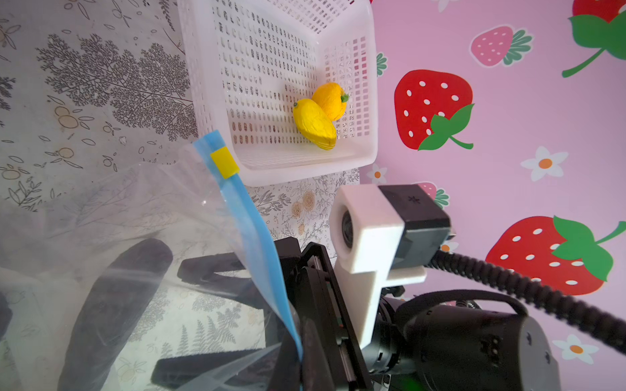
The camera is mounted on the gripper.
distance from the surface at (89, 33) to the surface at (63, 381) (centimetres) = 26.8
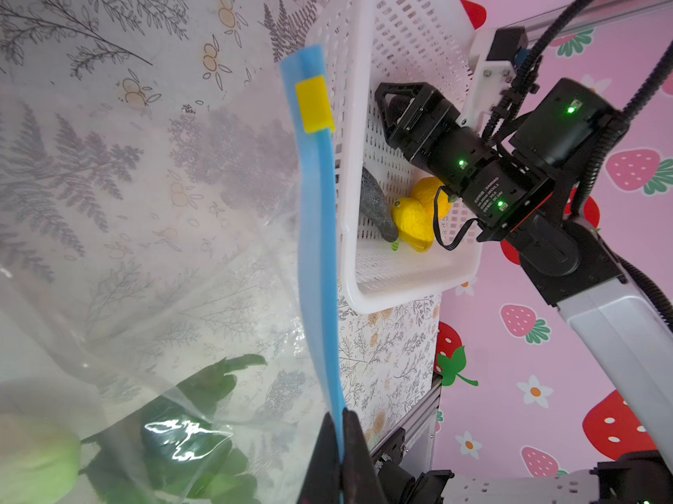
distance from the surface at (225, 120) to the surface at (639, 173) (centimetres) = 64.8
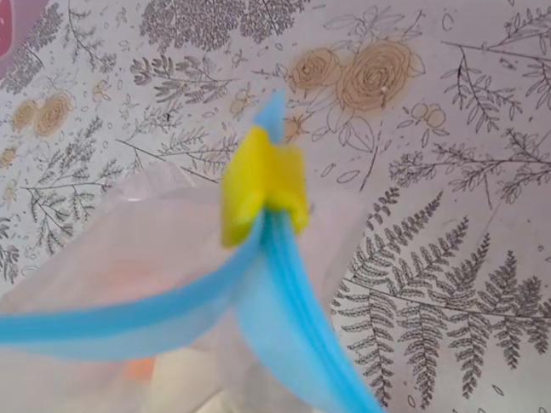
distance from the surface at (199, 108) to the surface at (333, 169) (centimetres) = 11.9
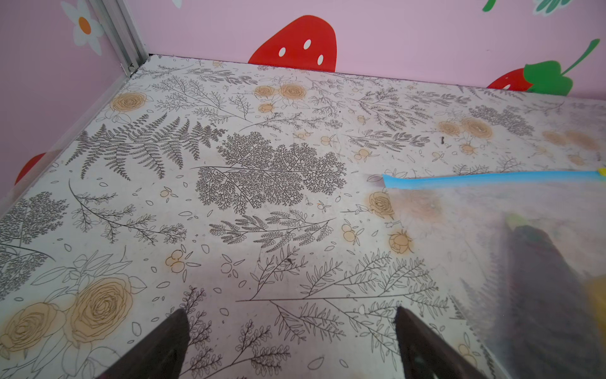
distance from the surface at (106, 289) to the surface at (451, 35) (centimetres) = 53.0
